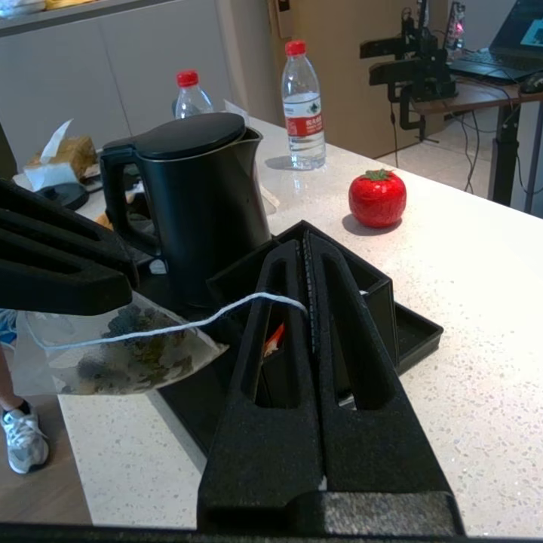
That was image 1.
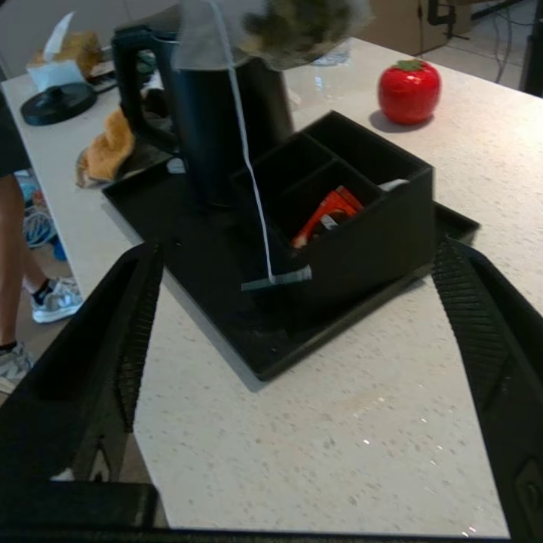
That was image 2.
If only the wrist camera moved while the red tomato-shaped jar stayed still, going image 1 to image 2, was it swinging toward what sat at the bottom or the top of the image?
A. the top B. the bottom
B. the bottom
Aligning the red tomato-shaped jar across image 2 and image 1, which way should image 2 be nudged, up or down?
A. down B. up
A. down
